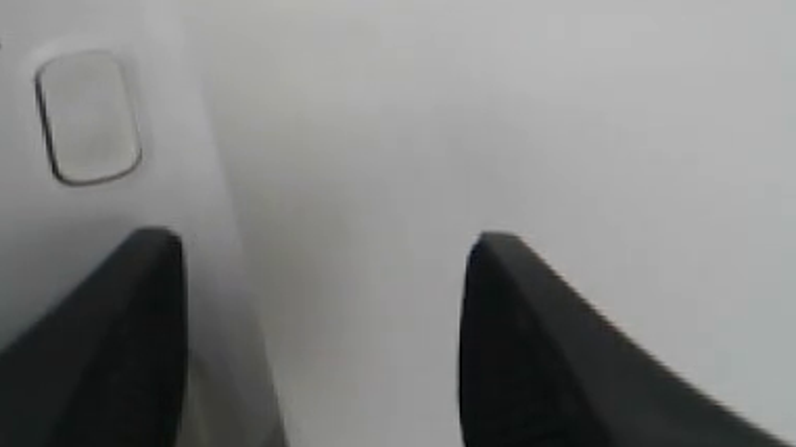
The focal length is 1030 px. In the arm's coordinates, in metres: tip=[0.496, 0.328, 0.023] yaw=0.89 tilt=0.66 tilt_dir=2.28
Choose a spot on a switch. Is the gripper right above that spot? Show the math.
Switch: pixel (84, 88)
Going straight down, the gripper lands at: (278, 367)
Offset right in the picture: about -0.031 m
Offset up in the picture: about 0.035 m
Picture right, in the arm's axes = (cos(yaw), sin(yaw)) = (cos(0.89), sin(0.89)) = (0.629, 0.777)
Picture up, in the arm's axes = (-sin(yaw), cos(yaw)) = (-0.777, 0.629)
Move = offset right * picture right + offset up * picture up = -0.031 * (0.629, 0.777) + 0.035 * (-0.777, 0.629) = (-0.047, -0.002) m
Goal = tip + move = (0.496, 0.328) + (-0.047, -0.002) = (0.449, 0.326) m
Length of the move = sqrt((-0.047)^2 + (-0.002)^2) = 0.047 m
Lined up (within 0.02 m)? 0.047 >= 0.02, so no
